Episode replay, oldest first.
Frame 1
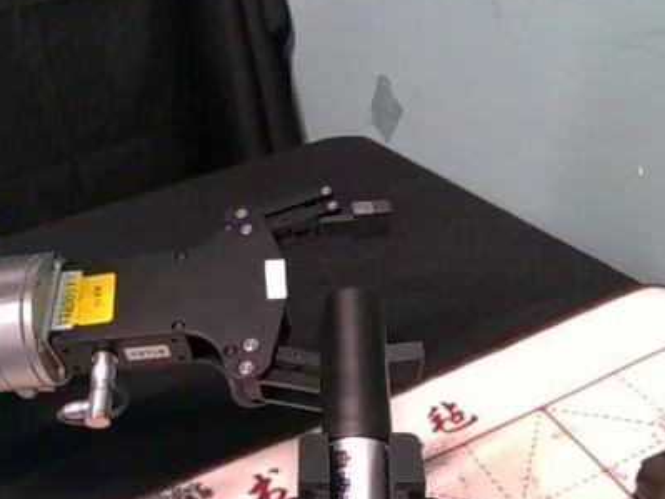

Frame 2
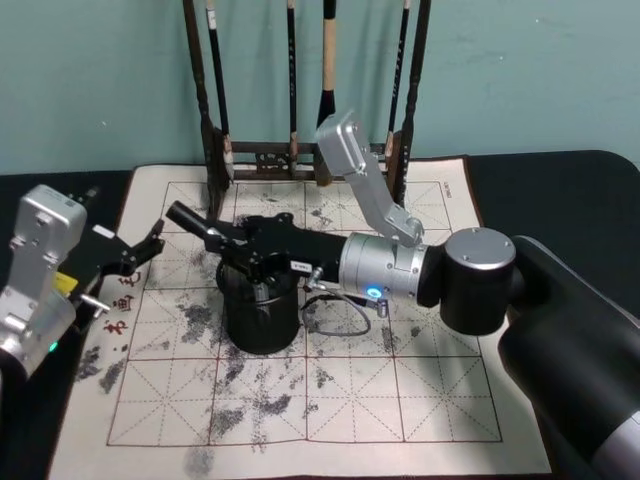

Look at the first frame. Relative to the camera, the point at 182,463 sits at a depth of 37 cm.
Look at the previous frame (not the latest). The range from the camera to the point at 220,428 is 39 cm.
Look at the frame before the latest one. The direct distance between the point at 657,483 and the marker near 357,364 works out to 20 cm.
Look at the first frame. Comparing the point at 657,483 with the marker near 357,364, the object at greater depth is the point at 657,483.
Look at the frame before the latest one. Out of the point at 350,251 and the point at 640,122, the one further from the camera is the point at 350,251.
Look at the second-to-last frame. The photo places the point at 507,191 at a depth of 57 cm.
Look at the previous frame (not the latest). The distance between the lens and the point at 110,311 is 27 cm.
